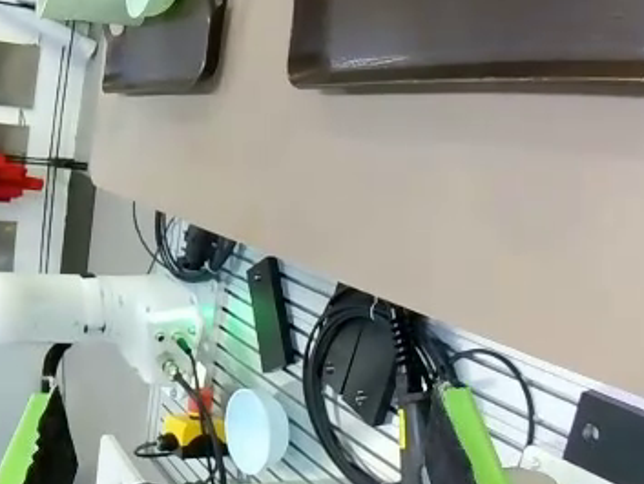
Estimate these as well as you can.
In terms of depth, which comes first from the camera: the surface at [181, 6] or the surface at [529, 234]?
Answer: The closer one is the surface at [529, 234].
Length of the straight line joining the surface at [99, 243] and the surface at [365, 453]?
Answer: roughly 3.610 metres
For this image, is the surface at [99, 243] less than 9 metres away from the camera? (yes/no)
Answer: Yes
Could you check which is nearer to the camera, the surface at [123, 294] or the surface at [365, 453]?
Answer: The surface at [365, 453] is closest.
